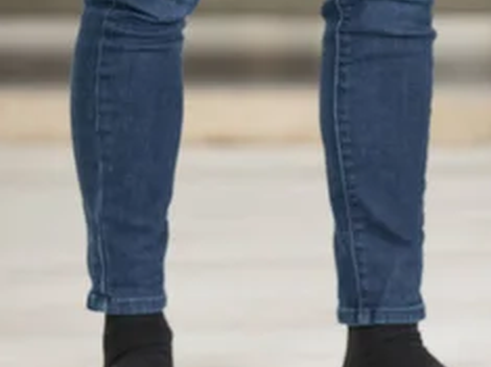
What distance is the jean cuff located at [379, 315] from the camera at (meters)?

3.42 meters

